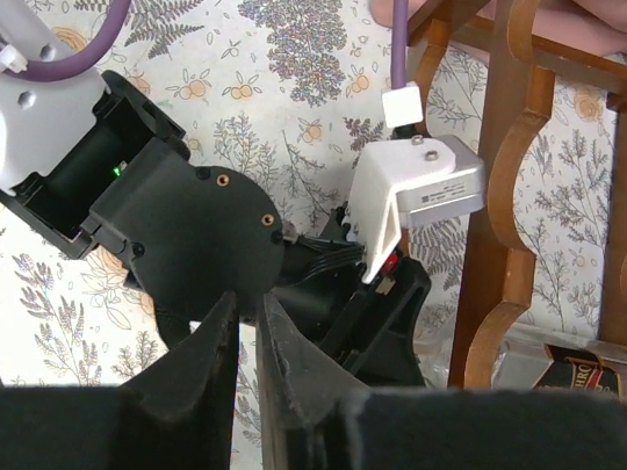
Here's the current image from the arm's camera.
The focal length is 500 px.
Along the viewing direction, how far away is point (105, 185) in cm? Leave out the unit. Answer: 23.0
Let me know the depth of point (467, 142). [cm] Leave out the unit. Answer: 43.5
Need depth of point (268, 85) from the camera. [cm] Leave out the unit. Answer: 38.5
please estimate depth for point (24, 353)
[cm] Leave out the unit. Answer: 30.7
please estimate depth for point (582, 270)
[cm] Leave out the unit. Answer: 45.4
